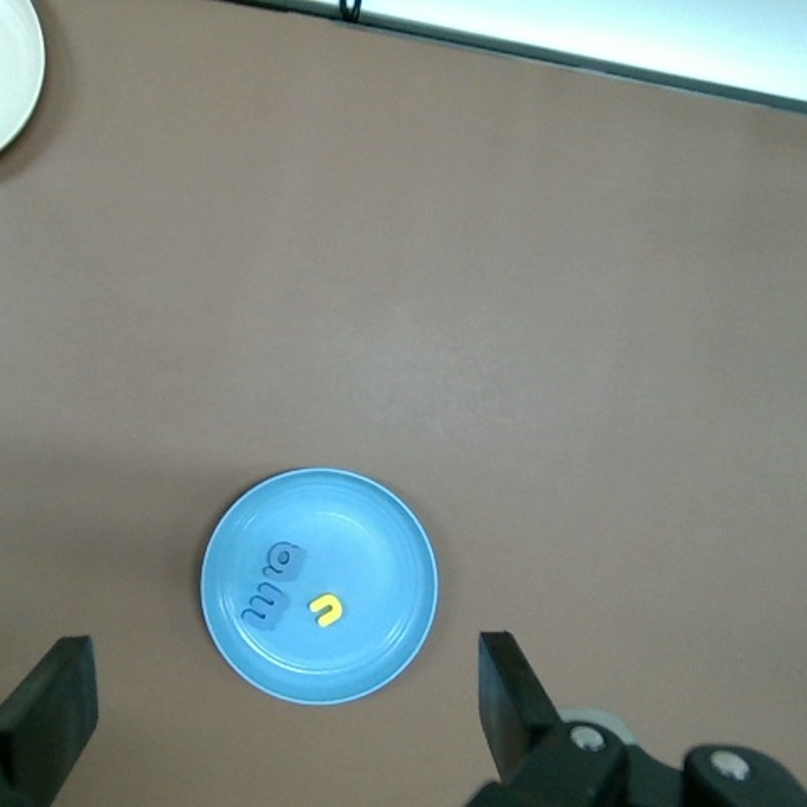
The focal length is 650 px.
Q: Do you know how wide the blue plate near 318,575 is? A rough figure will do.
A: 20 cm
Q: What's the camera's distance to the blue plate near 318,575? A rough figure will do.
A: 56 cm
